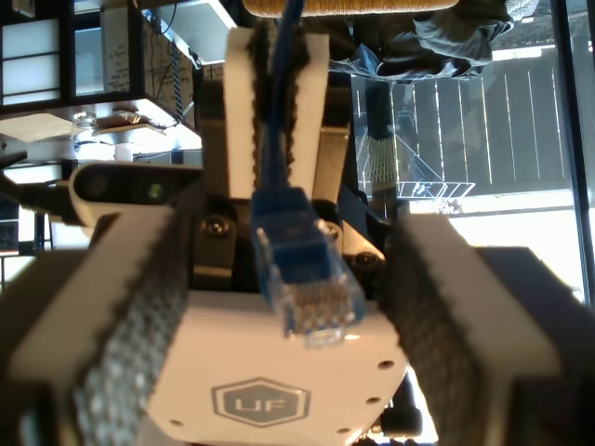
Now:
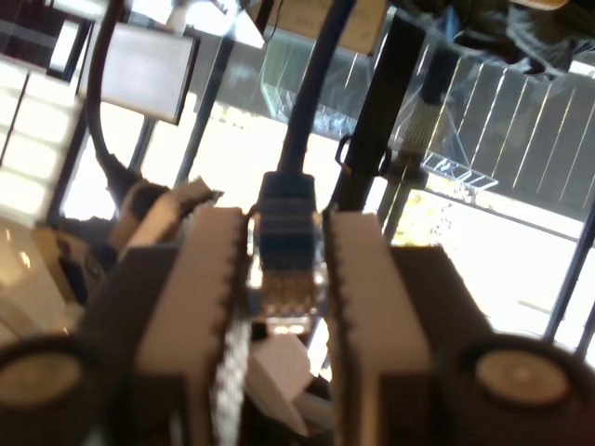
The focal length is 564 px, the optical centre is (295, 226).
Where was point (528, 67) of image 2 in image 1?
[454, 69]
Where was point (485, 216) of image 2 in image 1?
[478, 219]
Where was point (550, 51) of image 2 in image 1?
[467, 46]
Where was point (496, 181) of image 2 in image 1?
[473, 183]
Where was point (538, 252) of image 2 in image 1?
[542, 233]
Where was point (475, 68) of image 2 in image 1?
[407, 90]
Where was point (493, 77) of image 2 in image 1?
[427, 92]
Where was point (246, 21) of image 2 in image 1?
[184, 131]
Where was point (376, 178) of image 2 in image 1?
hidden
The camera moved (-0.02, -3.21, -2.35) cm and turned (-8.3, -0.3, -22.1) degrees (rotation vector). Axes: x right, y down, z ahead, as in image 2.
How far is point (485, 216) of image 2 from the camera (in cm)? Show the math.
In image 1: (478, 219)
Lens distortion: small
With the camera's turn undone = (478, 219) rotated by (8.3, 0.3, 22.1) degrees = (487, 209)
Disparity in y = 209 - 216 = -7 px, too small to triangulate
Depth by eye: about 260.1 cm
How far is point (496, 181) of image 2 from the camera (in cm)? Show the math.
In image 1: (473, 183)
Lens distortion: small
With the camera's turn undone = (473, 183) rotated by (8.3, 0.3, 22.1) degrees = (497, 174)
Disparity in y = 174 - 181 = -7 px, too small to triangulate
Depth by eye: about 257.5 cm
